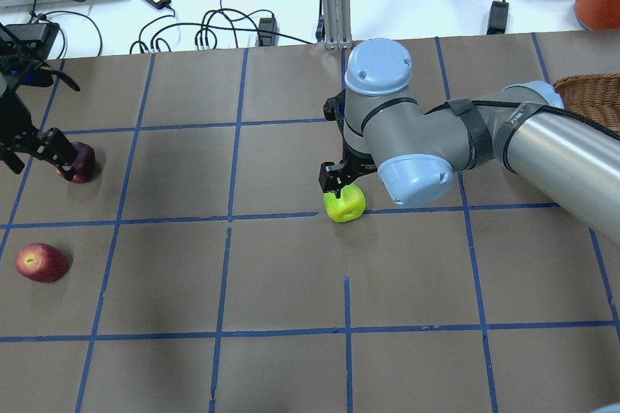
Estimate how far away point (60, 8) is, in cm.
130.6
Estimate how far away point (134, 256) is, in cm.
86.9
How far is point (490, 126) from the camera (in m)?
0.473
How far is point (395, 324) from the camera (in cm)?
78.2
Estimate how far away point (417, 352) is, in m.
0.764
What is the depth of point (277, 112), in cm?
99.7
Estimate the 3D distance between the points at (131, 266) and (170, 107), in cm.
39.9
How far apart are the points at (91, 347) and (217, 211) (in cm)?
34.6
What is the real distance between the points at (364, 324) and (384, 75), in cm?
47.2
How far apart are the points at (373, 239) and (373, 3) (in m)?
0.766
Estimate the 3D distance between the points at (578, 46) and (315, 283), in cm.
85.5
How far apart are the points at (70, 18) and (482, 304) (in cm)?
141.7
